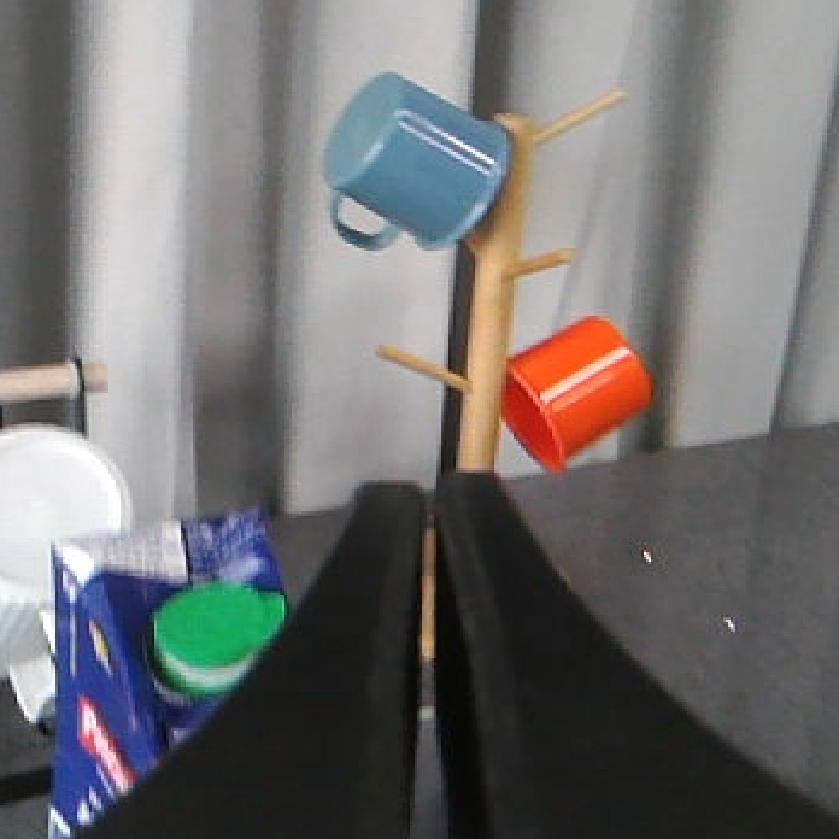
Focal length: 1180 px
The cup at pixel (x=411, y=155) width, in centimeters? 8.8
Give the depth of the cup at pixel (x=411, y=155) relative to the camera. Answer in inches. 22.0
